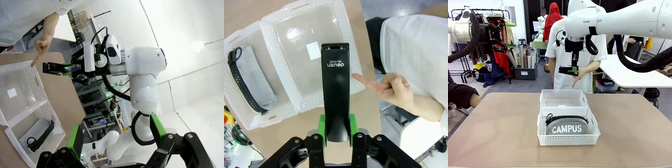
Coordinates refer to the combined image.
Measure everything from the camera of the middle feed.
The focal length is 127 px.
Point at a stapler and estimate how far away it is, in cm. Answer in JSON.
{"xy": [336, 87], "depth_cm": 12.2}
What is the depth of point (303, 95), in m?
0.42
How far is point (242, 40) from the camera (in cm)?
30.0
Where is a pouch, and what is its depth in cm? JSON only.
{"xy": [254, 78], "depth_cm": 34.1}
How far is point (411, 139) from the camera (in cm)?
69.7
